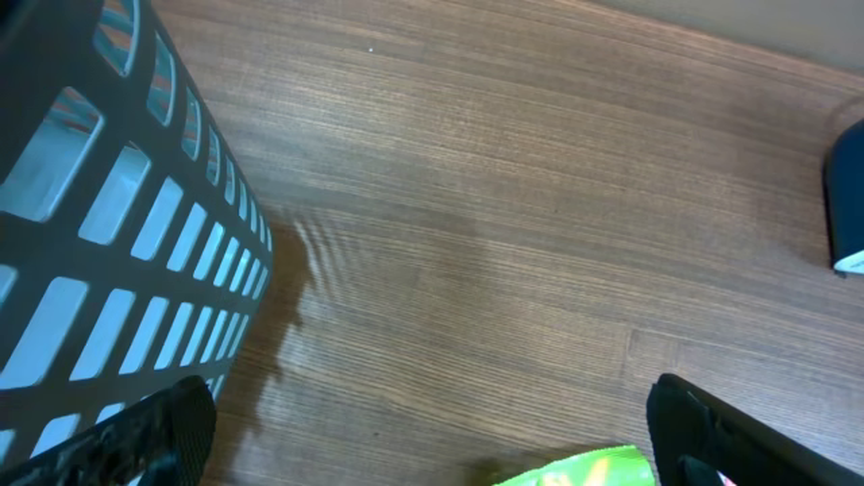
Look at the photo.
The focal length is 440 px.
What tool-frame translation puts the tip on the grey slotted basket @ (137, 240) in inches? Just the number. Count right and down and forward as positive. -> -4, -1, +2
